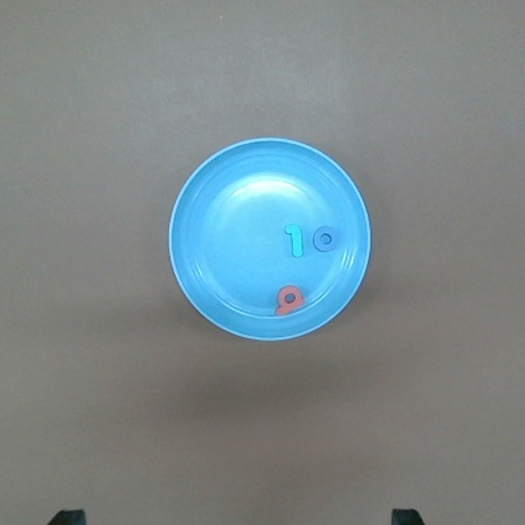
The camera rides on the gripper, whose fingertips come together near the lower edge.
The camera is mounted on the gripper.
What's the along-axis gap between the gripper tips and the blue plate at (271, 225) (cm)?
37.1 cm
